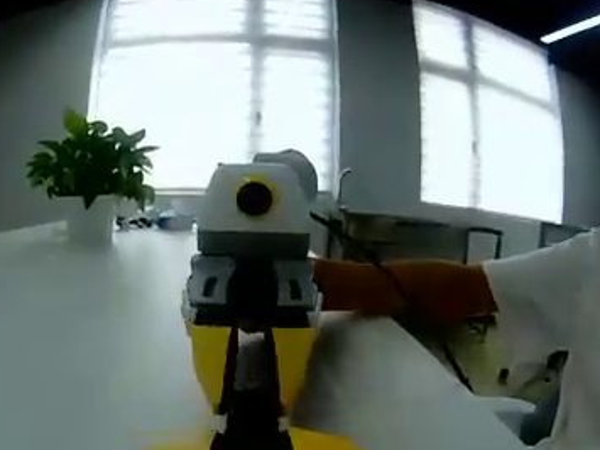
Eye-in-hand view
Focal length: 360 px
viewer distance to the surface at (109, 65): 214.8 centimeters
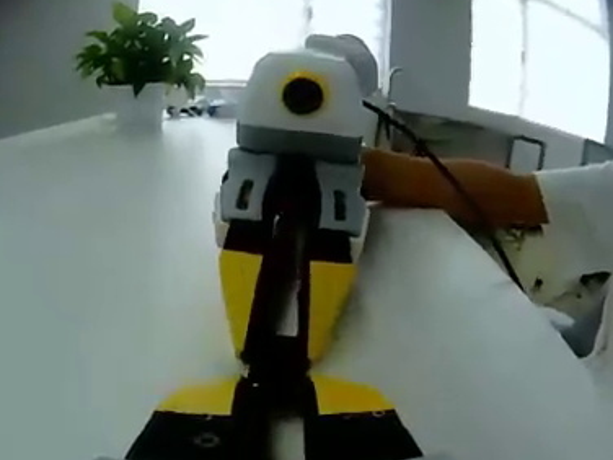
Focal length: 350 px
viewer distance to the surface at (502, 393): 12.8 centimeters
